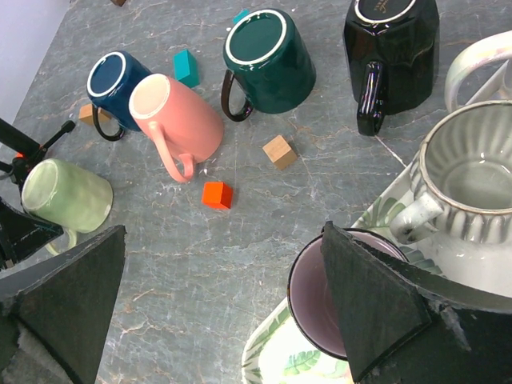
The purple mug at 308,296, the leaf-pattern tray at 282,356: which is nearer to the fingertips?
the purple mug
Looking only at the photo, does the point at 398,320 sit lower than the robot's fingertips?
yes
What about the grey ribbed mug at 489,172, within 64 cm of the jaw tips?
yes
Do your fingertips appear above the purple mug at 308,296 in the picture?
yes
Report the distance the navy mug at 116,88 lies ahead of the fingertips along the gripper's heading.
~30.7 cm
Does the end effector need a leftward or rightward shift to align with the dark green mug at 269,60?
right
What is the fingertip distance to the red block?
~24.6 cm
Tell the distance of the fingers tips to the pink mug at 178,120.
~26.0 cm
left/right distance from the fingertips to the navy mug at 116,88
14.1 cm left
